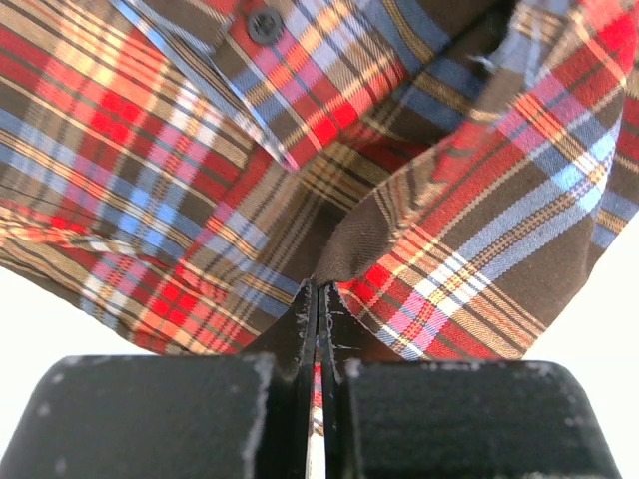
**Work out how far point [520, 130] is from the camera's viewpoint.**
~0.138 meters

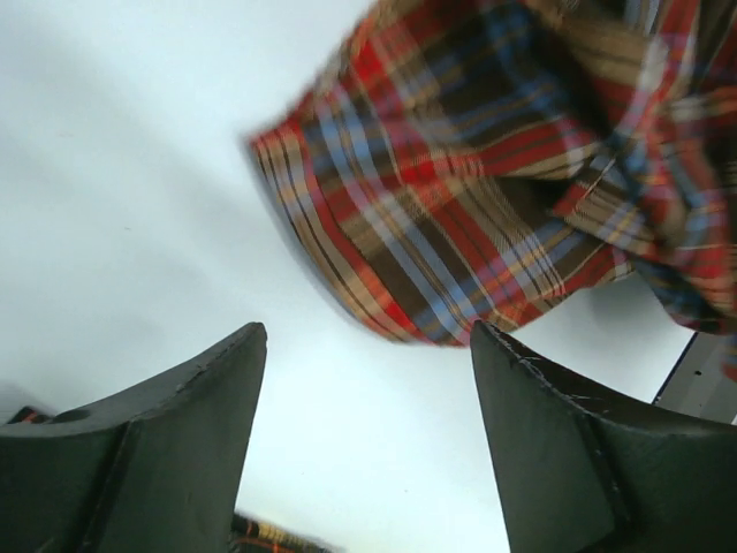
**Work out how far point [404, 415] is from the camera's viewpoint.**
~0.272 meters

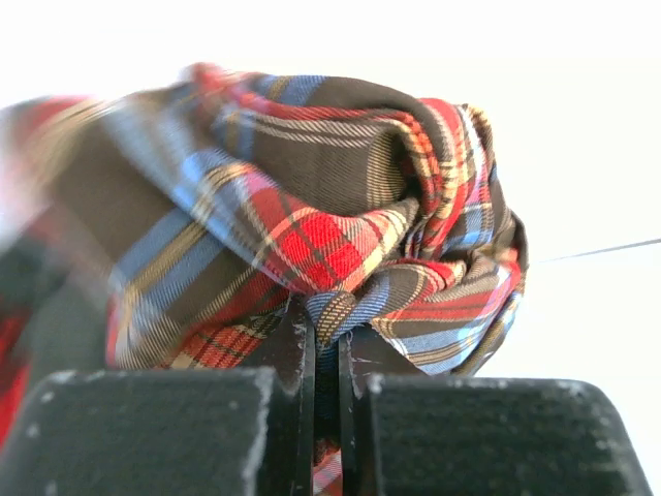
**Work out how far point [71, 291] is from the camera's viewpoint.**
~0.326 meters

